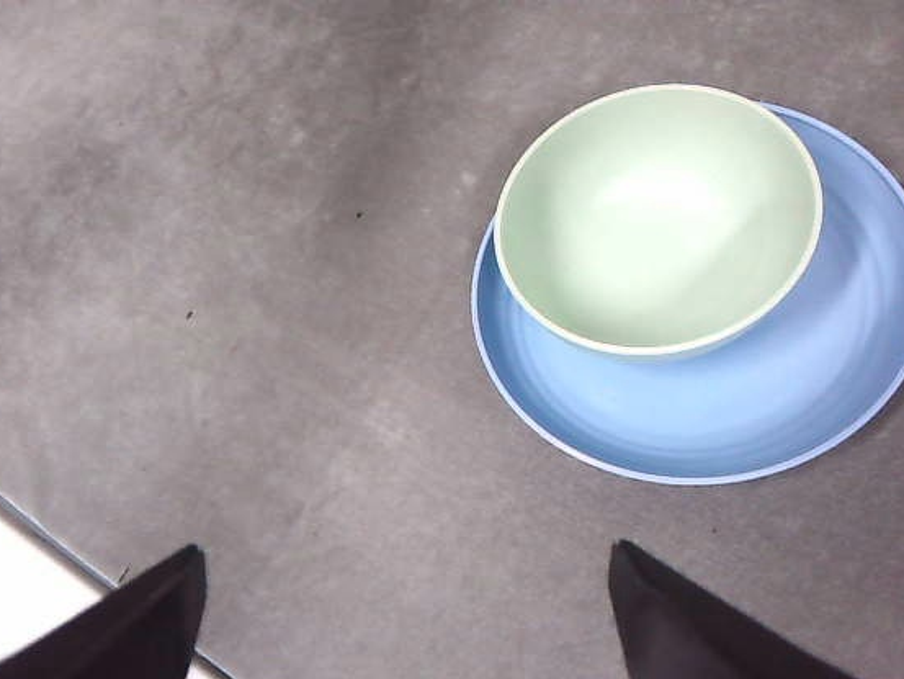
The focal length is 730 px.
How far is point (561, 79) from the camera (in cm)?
43.9
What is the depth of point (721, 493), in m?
0.333
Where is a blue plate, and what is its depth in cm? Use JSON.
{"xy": [747, 409], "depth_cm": 34.0}
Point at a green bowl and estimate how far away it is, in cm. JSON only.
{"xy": [661, 213], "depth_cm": 39.0}
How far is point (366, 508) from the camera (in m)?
0.380
